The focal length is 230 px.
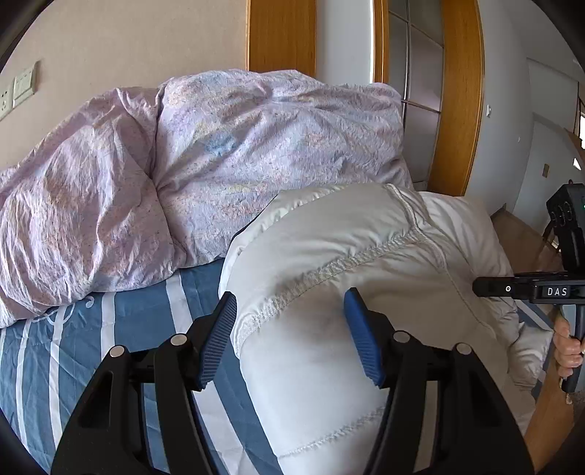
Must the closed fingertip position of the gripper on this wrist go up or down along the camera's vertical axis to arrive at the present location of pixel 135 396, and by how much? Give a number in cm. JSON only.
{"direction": "down", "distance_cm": 2.2}

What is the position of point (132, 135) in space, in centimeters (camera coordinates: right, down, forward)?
(-26.2, -16.6, 27.1)

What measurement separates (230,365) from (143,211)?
0.259 m

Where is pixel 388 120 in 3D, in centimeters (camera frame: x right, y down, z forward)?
(23.0, -27.6, 44.7)

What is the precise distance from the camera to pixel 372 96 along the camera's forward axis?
0.425 meters

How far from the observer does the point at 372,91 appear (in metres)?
0.441

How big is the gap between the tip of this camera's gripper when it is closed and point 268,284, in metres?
0.018

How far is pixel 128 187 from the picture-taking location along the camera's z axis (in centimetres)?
27.5

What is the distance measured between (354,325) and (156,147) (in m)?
0.397

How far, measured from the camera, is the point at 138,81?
0.284m

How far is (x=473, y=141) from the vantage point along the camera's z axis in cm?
92.4

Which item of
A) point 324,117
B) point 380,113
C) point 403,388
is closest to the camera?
point 403,388

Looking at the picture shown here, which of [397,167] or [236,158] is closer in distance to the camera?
[236,158]

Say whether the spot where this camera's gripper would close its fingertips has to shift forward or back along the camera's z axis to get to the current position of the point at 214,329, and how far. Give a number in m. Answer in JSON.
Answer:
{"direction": "back", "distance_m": 0.046}

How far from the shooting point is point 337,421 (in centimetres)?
7.4

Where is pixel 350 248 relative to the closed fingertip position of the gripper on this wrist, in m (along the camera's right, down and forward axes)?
(0.040, -0.027, 0.018)

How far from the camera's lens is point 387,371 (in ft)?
0.213

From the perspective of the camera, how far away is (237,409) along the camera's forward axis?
18.2 cm

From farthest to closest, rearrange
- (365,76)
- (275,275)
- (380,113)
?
(365,76), (380,113), (275,275)

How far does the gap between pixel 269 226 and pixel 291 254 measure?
0.039 meters

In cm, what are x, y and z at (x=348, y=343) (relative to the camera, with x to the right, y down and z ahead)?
(2.9, 5.6, 10.5)

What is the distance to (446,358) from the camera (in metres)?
0.063

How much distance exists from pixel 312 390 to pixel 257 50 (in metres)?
0.542

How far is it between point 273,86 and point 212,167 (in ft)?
0.584

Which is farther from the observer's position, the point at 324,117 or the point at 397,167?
the point at 397,167

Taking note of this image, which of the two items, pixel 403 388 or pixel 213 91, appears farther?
pixel 213 91

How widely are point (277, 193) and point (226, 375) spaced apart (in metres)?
0.276
